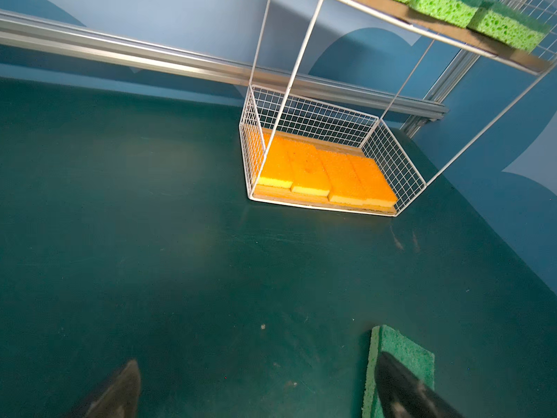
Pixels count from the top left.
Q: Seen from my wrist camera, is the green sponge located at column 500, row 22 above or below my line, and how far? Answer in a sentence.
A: On the wrist cam picture, the green sponge located at column 500, row 22 is away from where the fingers aim, vertically, by 5.7 inches up.
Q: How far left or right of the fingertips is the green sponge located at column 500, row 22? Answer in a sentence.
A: The sideways correction needed to align the end effector with the green sponge located at column 500, row 22 is 9.1 inches to the right.
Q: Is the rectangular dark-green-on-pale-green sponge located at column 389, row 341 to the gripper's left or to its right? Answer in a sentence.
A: To line up with the rectangular dark-green-on-pale-green sponge located at column 389, row 341, the gripper must shift right.
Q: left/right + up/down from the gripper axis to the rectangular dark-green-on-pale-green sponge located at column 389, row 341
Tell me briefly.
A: Go 6.2 inches to the right and 6.2 inches down.
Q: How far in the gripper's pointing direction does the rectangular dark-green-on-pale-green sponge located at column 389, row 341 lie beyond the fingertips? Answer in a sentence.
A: Depth-wise, along the approach, the rectangular dark-green-on-pale-green sponge located at column 389, row 341 lies in front of the fingers by 4.8 inches.
